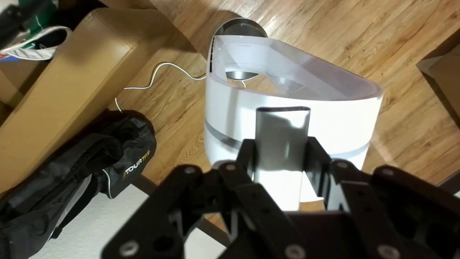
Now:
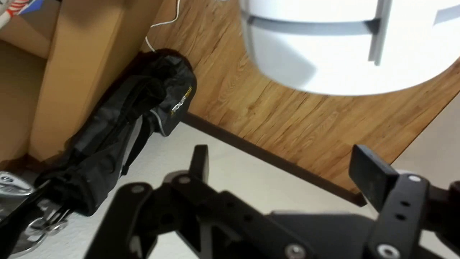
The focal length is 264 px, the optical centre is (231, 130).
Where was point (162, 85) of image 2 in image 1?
[120, 146]
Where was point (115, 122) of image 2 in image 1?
[62, 179]
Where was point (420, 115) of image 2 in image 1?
hidden
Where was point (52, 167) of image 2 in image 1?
out of view
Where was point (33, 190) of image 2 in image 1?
out of view
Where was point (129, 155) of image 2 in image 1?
[66, 215]
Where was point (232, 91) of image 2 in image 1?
[189, 161]
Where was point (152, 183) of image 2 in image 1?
[84, 249]
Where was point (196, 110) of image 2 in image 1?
[149, 173]
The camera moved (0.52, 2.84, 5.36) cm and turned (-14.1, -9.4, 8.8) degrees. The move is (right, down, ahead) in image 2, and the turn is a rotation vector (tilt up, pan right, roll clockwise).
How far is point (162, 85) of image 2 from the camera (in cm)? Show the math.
In image 1: (120, 146)
Lens distortion: small
With the camera's turn undone = (120, 146) rotated by (14.1, 9.4, -8.8) degrees = (166, 94)
Parallax in y = 94 - 85 = 9 px, too small to triangulate
Estimated depth ≈ 100.8 cm
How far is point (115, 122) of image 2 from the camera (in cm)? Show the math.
In image 1: (62, 179)
Lens distortion: small
With the camera's turn undone = (62, 179) rotated by (14.1, 9.4, -8.8) degrees = (124, 132)
Parallax in y = 132 - 122 = 10 px
Pixels from centre = 132 - 130 = 2 px
Depth = (focal length × move down - pixels from centre × move ahead) / parallax = (264 × 2.84 - 2 × 5.36) / 10 = (749.76 - 10.72) / 10 = 739.04 / 10 = 73.9 cm
